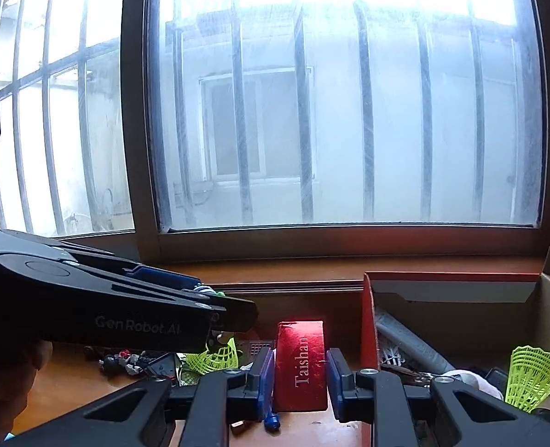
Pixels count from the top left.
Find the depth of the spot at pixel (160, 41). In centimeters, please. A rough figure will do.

~50 cm

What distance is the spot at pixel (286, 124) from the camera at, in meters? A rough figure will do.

~0.62 m

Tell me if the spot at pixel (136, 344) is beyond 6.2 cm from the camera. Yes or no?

yes

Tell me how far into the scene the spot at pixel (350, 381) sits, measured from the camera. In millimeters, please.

~93 mm

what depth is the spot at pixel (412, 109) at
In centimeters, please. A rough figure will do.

~58 cm

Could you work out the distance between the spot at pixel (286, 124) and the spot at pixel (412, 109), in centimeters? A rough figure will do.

~24 cm

